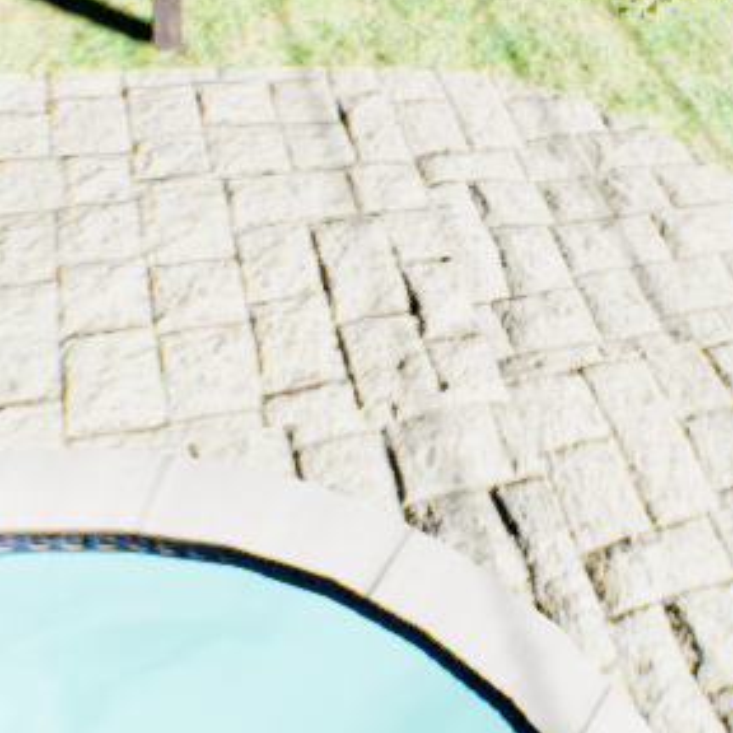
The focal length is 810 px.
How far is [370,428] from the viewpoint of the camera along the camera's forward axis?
149 inches

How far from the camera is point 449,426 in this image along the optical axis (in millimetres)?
3822

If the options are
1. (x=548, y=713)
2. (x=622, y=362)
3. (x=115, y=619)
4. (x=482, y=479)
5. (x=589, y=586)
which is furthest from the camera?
(x=115, y=619)

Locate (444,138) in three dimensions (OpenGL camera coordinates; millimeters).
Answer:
(491, 1427, -4932)

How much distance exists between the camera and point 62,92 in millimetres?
4760

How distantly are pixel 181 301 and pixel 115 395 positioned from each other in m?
0.54

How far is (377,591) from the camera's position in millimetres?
3355

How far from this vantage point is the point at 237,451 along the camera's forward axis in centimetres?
367

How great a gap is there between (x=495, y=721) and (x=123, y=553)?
66.2 inches

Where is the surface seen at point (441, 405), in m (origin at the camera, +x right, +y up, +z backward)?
(0.37, -0.16, -3.88)

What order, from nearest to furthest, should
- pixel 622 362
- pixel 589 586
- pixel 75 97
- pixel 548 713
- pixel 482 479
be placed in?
1. pixel 548 713
2. pixel 589 586
3. pixel 482 479
4. pixel 622 362
5. pixel 75 97

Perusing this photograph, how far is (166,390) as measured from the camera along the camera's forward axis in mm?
3799

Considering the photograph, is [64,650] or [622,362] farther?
[64,650]

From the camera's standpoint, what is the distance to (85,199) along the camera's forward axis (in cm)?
435

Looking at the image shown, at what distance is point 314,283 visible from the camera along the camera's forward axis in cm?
420

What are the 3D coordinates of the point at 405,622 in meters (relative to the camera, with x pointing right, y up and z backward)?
(0.20, -1.00, -3.53)

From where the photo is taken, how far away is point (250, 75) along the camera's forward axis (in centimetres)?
505

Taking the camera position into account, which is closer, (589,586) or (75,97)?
(589,586)

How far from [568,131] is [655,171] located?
640 mm

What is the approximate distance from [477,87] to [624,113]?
3.53 feet

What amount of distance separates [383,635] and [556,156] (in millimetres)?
2945

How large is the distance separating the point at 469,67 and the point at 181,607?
3.67m

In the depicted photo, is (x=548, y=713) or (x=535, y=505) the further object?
(x=535, y=505)
